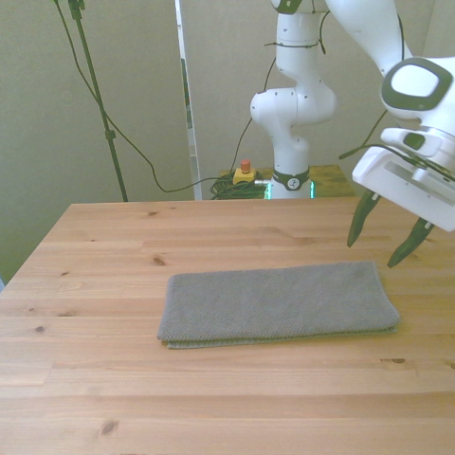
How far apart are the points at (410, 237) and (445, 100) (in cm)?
22.1
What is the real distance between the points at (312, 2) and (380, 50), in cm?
20.8
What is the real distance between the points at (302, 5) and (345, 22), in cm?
16.7
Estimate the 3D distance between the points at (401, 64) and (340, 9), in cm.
18.8
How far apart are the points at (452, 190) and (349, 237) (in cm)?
17.8
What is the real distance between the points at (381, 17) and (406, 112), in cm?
21.6
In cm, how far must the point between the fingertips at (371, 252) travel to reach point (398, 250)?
4.7
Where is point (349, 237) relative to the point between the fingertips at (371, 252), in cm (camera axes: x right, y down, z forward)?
-4.0, -2.7, -0.6
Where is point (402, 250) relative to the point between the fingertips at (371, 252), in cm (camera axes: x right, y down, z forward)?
4.9, -0.4, -1.1
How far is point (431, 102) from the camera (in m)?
0.559
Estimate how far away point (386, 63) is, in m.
0.722
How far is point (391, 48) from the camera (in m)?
0.713
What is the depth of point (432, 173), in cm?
57.0
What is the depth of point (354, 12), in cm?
67.3
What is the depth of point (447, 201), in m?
0.598
